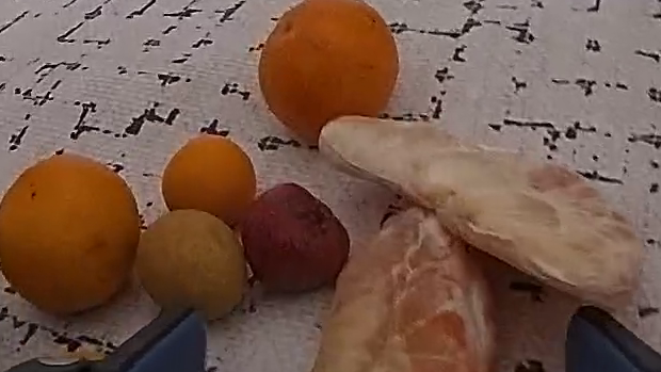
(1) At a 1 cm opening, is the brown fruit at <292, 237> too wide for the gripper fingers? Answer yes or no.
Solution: yes
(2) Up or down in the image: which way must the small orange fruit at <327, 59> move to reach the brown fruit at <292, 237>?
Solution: down
